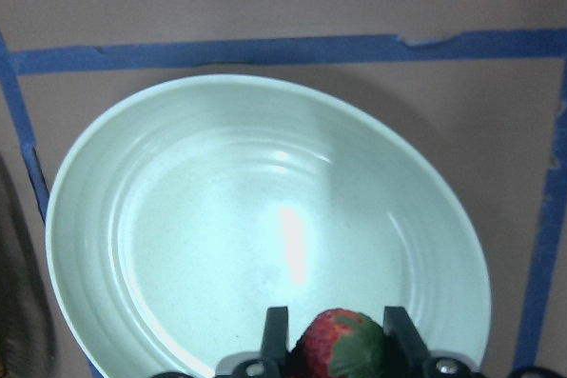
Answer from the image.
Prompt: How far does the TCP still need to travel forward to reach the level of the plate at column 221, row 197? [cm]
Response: 4.9 centimeters

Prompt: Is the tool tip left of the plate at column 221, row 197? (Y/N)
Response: N

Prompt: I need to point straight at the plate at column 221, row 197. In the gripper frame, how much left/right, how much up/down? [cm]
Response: left: 5.1 centimeters; up: 4.2 centimeters

